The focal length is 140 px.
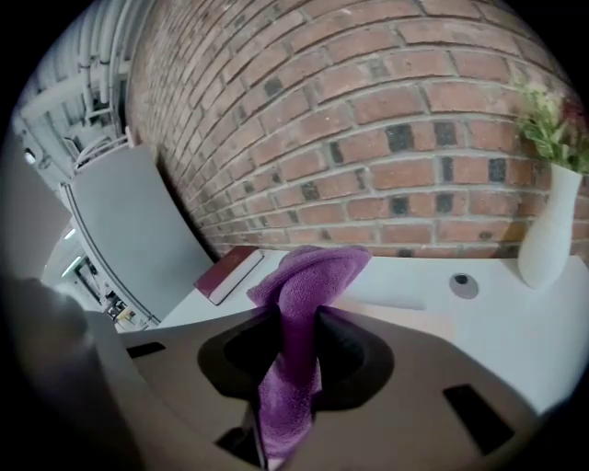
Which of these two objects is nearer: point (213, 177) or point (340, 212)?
point (340, 212)

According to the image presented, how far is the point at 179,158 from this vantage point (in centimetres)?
49.9

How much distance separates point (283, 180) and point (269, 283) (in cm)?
27.9

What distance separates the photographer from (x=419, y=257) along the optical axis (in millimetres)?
251

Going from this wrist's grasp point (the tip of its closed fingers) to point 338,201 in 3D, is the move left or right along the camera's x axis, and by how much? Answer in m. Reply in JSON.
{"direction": "right", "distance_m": 0.098}

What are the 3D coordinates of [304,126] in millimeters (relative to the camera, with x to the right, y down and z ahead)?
(16, -215, 227)

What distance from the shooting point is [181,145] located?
440mm

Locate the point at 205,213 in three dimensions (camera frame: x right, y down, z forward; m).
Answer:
(-0.475, -0.124, 0.654)

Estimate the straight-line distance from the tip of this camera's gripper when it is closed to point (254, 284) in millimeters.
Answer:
301

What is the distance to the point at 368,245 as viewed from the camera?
0.31 metres

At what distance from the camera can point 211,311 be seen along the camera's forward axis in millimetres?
334

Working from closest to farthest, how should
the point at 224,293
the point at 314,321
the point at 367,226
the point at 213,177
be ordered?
1. the point at 314,321
2. the point at 367,226
3. the point at 224,293
4. the point at 213,177

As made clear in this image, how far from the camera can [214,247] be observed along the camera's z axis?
0.87 metres

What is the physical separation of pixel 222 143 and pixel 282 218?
29.6cm

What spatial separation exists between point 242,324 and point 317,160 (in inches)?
11.30

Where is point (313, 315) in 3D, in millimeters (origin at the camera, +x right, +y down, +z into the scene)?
(13, 58, 94)

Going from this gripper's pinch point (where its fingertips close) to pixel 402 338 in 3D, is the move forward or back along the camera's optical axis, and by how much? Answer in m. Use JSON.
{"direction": "back", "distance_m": 0.058}

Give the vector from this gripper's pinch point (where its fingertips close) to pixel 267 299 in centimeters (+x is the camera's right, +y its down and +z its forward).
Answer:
(-1.5, -0.5, -0.5)

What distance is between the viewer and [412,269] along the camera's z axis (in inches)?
8.94

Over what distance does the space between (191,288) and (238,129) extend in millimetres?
895

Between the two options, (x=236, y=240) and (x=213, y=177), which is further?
(x=236, y=240)

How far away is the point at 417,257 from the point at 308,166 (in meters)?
0.32

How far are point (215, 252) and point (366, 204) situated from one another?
3.249 ft

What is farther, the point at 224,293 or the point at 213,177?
the point at 213,177

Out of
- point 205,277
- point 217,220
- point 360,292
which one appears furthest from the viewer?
point 217,220

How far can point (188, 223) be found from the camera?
3.021 ft

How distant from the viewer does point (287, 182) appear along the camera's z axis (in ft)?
1.05
